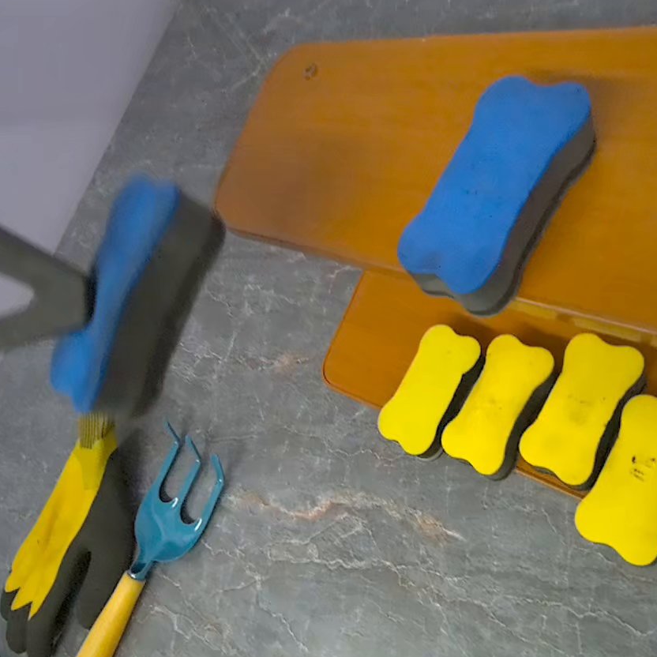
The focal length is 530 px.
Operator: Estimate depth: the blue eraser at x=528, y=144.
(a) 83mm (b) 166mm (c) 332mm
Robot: (b)
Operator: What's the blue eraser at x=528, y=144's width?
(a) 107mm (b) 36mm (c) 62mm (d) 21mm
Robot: (b)
